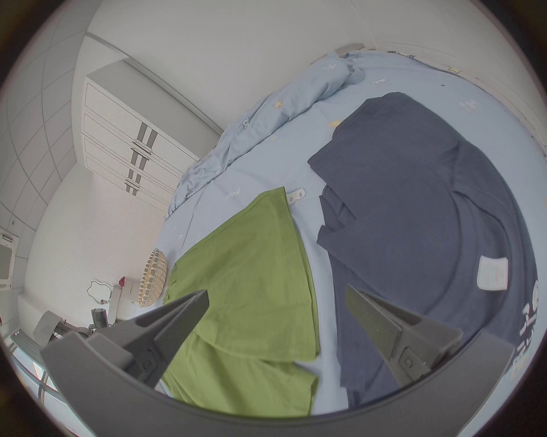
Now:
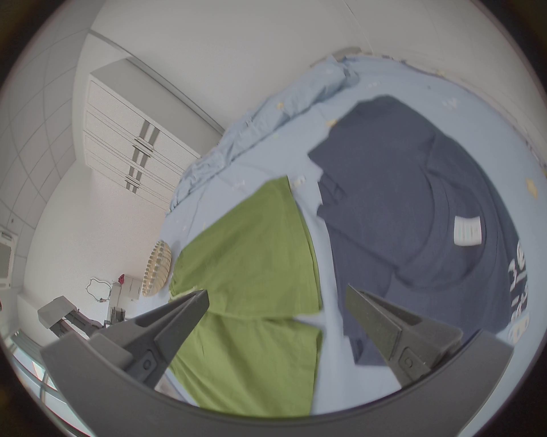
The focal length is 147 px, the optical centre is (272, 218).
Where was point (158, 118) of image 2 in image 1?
[156, 120]
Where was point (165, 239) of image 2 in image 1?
[162, 247]
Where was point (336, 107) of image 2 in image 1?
[340, 106]
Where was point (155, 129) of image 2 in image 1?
[153, 131]
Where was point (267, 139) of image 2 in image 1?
[265, 142]
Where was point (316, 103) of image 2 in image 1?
[318, 102]
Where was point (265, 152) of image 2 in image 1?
[262, 158]
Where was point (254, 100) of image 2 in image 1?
[253, 100]
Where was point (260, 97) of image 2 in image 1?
[259, 97]
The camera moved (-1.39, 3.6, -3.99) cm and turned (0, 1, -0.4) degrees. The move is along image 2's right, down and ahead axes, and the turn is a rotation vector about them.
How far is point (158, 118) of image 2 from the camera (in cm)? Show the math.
Match in image 1: (156, 120)
Lens distortion: too large to triangulate
Estimated depth: about 93.9 cm
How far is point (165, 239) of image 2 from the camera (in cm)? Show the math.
Match in image 1: (162, 247)
Lens distortion: too large to triangulate
Estimated depth: about 85.0 cm
